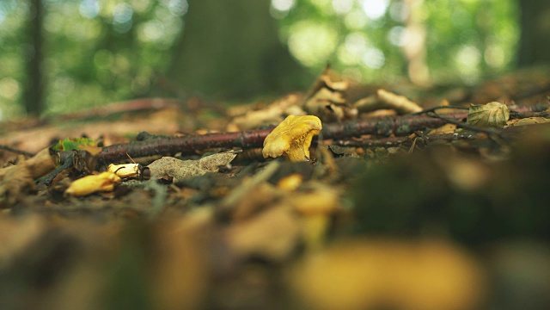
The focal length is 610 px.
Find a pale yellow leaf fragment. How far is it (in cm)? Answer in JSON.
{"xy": [189, 166], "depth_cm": 41.5}
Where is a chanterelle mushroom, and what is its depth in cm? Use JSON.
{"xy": [292, 138], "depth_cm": 41.3}
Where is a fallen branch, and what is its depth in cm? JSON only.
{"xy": [259, 137], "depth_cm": 44.3}
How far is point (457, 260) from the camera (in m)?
0.26
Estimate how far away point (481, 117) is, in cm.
42.3
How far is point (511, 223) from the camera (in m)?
0.27
